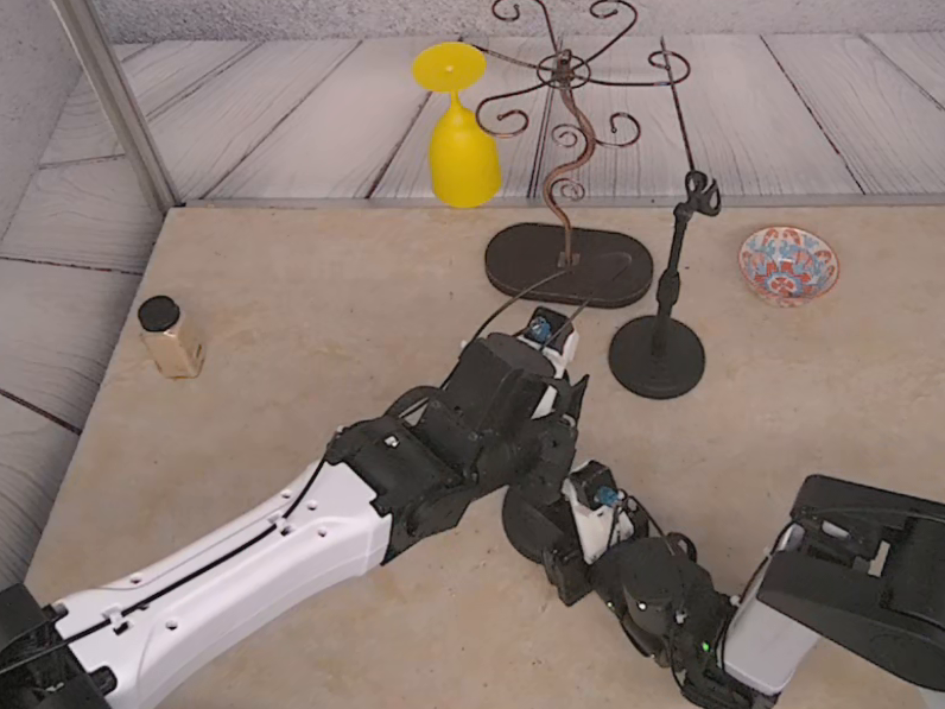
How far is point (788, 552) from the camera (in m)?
0.59
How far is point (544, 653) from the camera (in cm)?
85.3
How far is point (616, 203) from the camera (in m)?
1.27
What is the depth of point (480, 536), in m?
0.94
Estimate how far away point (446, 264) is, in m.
1.17
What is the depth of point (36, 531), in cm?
94.3
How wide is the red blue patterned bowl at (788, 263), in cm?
11.8
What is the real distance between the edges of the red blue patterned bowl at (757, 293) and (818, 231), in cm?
10.9
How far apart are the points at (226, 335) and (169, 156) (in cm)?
28.4
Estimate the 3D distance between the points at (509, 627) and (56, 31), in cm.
82.4
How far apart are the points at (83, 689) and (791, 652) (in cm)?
45.7
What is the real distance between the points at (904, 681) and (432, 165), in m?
0.67
